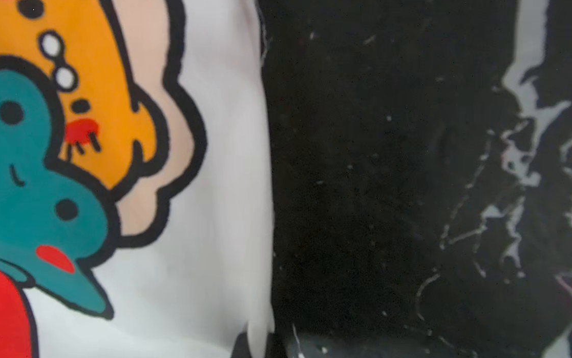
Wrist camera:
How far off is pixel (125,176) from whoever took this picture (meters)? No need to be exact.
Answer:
The camera is 0.09m from pixel (125,176).
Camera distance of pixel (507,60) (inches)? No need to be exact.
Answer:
Around 3in.
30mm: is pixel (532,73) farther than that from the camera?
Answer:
Yes.
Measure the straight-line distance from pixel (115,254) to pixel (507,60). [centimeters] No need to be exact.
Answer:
approx 11cm
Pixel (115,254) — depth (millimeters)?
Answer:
It's roughly 103mm from the lens.
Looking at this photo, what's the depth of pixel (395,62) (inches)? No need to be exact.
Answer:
Pixel (395,62) sits about 3in away.
